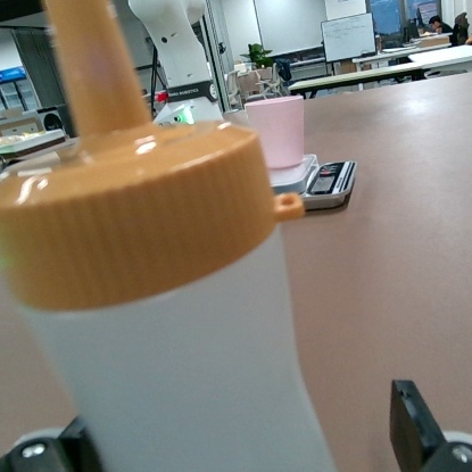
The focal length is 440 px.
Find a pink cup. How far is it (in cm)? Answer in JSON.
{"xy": [276, 118], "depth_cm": 53.2}
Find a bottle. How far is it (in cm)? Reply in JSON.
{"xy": [138, 249], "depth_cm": 6.4}
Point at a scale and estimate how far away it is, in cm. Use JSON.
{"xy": [324, 185], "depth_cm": 52.0}
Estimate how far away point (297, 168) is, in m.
0.556
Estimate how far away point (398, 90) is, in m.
1.472
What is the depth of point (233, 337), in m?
0.078
